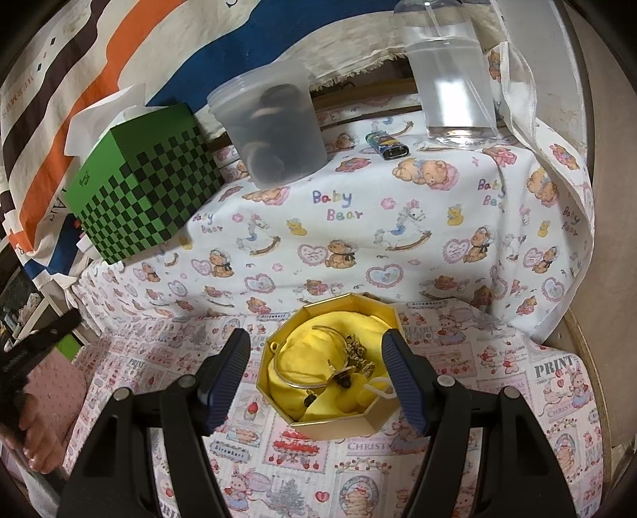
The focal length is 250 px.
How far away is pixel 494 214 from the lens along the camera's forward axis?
159 mm

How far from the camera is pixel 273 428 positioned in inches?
6.89

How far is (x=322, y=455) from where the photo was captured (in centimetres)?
14.5

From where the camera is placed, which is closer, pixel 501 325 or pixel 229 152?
pixel 501 325

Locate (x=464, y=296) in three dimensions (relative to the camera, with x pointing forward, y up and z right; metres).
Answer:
(0.221, -0.029, 0.155)

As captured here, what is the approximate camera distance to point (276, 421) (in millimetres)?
180

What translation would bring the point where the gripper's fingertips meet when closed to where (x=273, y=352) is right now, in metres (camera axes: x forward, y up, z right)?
(0.079, -0.038, -0.040)

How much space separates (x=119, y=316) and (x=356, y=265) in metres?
0.52

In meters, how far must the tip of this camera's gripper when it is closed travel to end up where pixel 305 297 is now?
0.14

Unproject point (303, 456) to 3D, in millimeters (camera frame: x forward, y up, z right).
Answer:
(148, -145, -10)

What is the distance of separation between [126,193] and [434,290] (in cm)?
32.4

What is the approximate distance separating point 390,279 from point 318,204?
103 millimetres

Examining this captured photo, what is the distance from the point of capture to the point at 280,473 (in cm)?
14.0

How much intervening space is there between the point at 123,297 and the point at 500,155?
1.868 feet

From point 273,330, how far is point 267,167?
0.17 metres

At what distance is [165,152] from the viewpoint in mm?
200

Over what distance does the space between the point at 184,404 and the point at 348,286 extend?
0.20 m

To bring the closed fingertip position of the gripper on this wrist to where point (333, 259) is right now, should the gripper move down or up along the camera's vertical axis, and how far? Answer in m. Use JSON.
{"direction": "up", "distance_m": 0.045}

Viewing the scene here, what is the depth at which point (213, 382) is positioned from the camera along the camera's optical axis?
7.3 cm

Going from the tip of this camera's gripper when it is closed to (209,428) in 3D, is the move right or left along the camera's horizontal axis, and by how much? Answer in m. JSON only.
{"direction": "left", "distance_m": 0.036}

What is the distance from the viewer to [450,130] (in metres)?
0.17

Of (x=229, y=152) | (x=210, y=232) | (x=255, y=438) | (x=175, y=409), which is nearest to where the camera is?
(x=175, y=409)

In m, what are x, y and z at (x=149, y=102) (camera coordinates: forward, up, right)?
(0.211, 0.224, -0.225)

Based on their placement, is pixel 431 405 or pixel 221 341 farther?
pixel 221 341

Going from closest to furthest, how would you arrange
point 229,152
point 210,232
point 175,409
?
1. point 175,409
2. point 210,232
3. point 229,152

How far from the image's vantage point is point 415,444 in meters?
0.13

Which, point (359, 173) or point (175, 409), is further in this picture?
point (359, 173)
